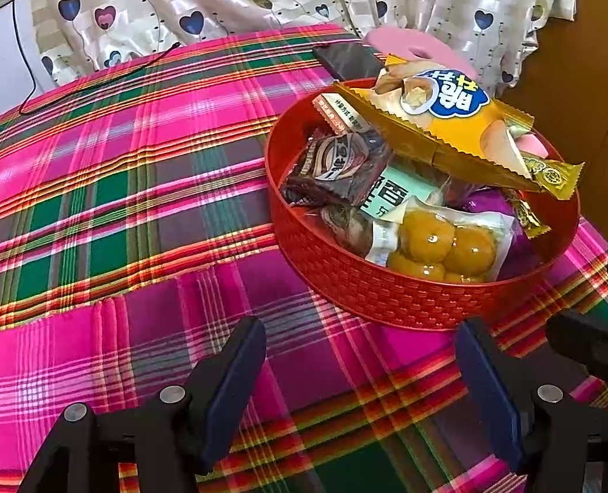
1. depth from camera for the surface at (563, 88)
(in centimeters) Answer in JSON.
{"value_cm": 69.6}
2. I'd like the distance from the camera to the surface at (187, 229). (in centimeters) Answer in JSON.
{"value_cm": 25.0}
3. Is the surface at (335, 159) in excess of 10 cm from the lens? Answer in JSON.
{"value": true}
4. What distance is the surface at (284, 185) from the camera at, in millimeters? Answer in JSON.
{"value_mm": 243}
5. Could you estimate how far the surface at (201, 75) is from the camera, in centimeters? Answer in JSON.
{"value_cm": 42.8}
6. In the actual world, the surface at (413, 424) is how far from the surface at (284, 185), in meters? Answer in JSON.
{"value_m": 0.171}
